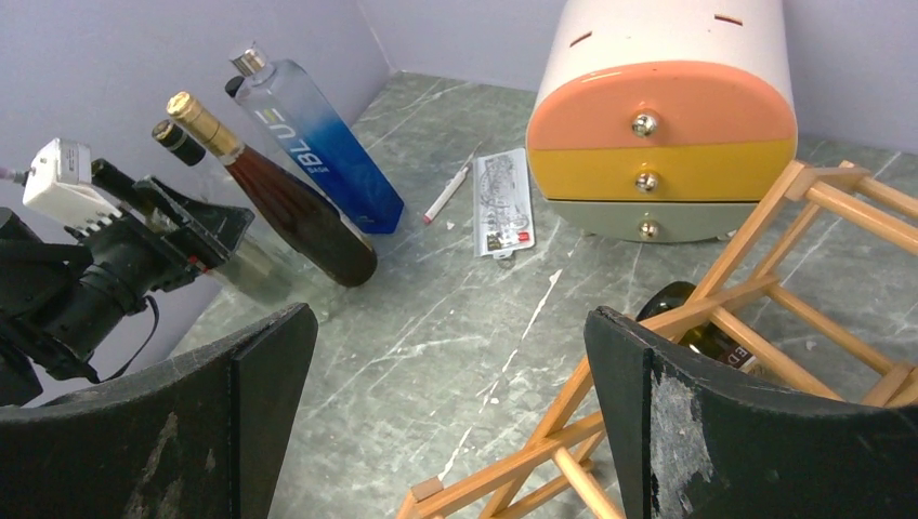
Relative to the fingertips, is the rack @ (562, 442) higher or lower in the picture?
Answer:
Lower
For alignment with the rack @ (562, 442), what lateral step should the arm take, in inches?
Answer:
2.8 inches to the right
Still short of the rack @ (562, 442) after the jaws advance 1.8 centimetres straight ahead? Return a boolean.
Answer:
True
